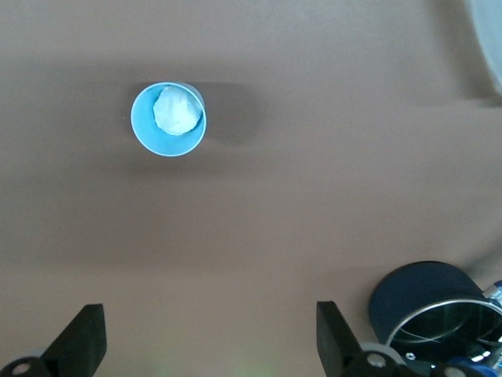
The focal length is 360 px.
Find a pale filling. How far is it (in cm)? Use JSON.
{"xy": [168, 120], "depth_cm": 42.7}
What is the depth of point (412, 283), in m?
0.483
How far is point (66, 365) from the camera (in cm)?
11.6
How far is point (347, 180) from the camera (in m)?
0.469
